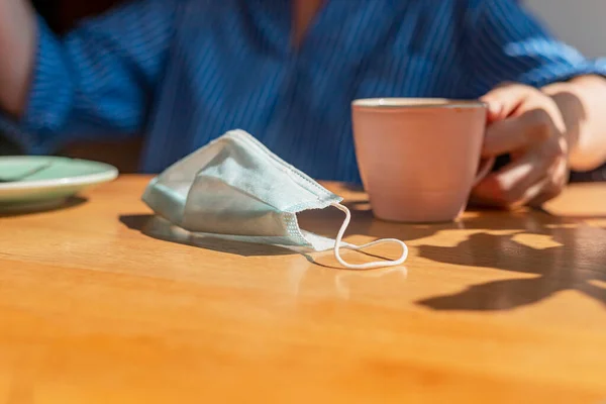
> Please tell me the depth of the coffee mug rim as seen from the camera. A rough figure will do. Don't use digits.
Seven hundred one millimetres
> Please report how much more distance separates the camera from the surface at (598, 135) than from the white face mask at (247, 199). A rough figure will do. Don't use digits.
Two hundred fifty-two millimetres
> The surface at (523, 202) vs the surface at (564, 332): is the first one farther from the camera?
Yes
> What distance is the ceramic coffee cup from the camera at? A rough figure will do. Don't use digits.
Six hundred sixty-five millimetres
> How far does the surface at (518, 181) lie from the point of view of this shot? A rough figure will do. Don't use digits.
Seven hundred thirty millimetres
